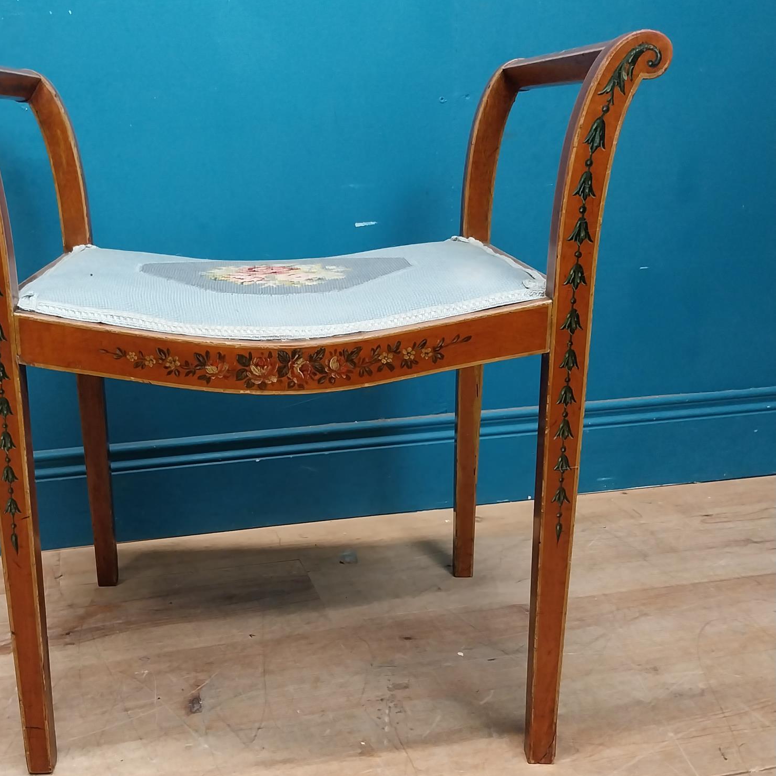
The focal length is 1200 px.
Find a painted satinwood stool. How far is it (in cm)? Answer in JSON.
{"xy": [282, 326], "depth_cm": 97.0}
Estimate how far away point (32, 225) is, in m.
1.42
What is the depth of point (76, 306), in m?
0.99
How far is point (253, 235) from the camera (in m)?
1.47
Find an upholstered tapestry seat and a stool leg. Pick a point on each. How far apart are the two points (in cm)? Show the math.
Upholstered tapestry seat: pixel (280, 292), depth ≈ 106.3 cm
Stool leg: pixel (23, 567), depth ≈ 103.7 cm
Difference across the image ≈ 32.8 cm
Depth difference = 106.3 - 103.7 = 2.6 cm
Distance = sqrt(difference across the image^2 + depth difference^2) = sqrt(32.8^2 + 2.6^2) = 32.9 cm
